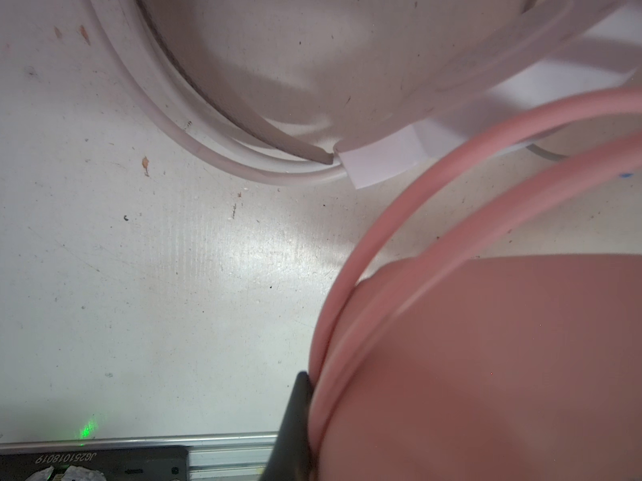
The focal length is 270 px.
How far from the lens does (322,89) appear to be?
0.160 metres

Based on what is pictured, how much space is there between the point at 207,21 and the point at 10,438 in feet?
1.119

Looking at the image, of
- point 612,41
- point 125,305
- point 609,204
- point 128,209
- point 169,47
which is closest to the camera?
point 612,41

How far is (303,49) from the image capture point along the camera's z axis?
0.150 metres

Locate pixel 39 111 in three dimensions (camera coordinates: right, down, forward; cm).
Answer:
(-15.2, -6.5, 14.0)

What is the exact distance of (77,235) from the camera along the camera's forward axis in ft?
0.552

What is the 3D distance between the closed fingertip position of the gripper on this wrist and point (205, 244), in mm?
127

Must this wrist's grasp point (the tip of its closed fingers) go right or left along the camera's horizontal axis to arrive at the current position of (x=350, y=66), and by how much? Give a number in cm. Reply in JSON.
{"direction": "right", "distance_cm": 2.0}

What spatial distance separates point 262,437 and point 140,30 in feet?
1.049

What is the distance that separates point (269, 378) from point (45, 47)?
0.253 m

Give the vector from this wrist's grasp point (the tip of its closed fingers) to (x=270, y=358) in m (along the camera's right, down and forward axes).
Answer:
(-0.041, 0.046, 0.139)

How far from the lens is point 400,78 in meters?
0.164

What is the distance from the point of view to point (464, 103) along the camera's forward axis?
0.100 meters

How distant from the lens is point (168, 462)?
252 mm

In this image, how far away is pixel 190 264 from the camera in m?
0.189

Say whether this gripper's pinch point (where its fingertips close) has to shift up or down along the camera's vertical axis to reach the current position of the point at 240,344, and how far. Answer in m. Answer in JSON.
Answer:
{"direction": "down", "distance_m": 0.031}

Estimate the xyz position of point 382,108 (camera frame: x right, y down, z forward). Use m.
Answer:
(0.039, -0.078, 0.169)

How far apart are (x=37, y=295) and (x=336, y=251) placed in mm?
208

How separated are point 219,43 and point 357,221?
13.1 centimetres

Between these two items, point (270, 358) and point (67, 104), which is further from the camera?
point (270, 358)

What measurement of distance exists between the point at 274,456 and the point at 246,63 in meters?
0.166

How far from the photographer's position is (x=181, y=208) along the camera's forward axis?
0.566 feet

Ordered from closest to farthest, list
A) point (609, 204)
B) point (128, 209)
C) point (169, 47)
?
point (169, 47) → point (128, 209) → point (609, 204)

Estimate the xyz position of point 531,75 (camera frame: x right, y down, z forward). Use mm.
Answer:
(67, -50, 88)

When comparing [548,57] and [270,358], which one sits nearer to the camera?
[548,57]

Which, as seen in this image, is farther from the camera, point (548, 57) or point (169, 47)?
point (169, 47)

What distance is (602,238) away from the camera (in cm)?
24.2
